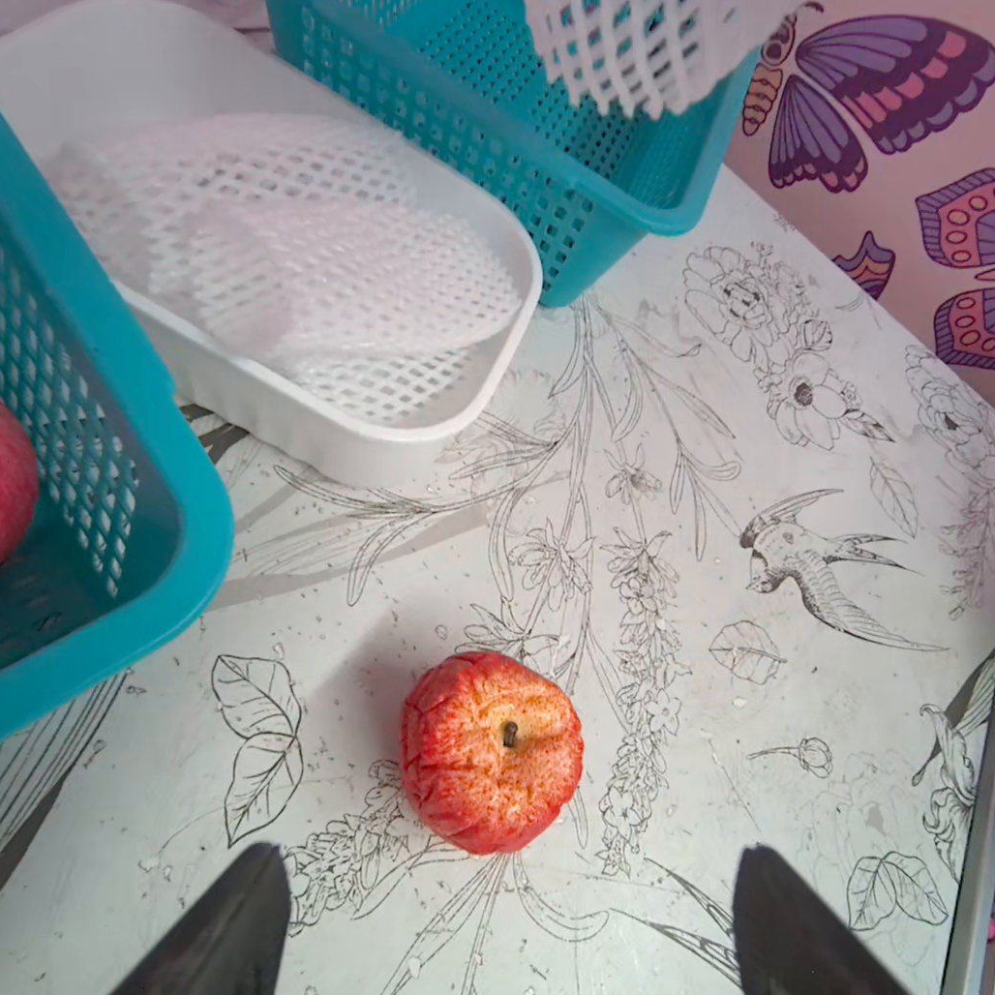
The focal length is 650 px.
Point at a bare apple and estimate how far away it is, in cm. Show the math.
Location: (491, 749)
Endpoints: (407, 698), (563, 806)
Size in pixels = √((563 - 407)² + (806 - 698)²) = 190 px
Physical size ≈ 6.5 cm
Depth = focal length · physical size / size in pixels = 650 · 6.5 / 190 = 22.2 cm
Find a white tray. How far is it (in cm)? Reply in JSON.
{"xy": [343, 427], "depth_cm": 25.3}
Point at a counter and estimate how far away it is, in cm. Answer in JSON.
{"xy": [875, 568], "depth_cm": 42.2}
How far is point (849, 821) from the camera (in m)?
0.334
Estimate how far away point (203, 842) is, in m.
0.233
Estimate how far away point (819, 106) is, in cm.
56.0
